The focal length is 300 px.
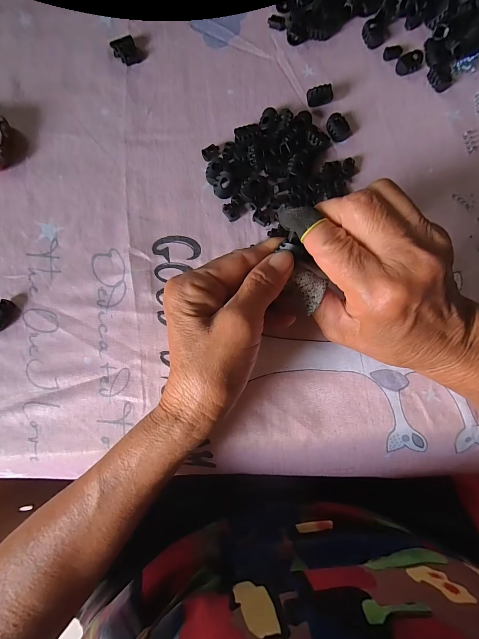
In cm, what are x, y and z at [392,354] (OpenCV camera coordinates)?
(9.5, 2.2, 18.8)

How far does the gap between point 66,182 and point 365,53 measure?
0.298 m

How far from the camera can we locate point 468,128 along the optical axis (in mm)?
263

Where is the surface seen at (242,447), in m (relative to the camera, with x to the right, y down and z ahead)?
(0.003, 0.099, 0.233)

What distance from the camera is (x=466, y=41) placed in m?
0.260

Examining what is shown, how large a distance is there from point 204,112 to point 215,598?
373 millimetres

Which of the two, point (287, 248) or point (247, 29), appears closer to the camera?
point (287, 248)

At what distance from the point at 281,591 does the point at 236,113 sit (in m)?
0.363

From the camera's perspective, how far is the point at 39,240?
0.854ft

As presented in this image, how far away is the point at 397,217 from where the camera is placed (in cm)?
16.5

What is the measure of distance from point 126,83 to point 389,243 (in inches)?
11.22

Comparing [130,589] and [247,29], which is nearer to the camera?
[130,589]

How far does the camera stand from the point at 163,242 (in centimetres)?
25.9

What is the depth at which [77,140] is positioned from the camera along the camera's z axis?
0.898 feet

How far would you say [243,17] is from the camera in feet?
0.942

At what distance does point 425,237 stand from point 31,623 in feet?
0.995

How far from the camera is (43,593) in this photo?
0.550ft

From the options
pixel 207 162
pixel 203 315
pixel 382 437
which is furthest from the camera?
pixel 207 162

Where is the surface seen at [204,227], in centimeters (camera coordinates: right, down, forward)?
(-3.0, -8.0, 26.0)

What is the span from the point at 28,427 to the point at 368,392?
26.7 centimetres

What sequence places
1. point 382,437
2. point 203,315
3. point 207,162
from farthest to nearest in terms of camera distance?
point 207,162, point 382,437, point 203,315

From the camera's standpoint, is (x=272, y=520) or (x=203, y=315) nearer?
(x=203, y=315)

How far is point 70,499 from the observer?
180 millimetres
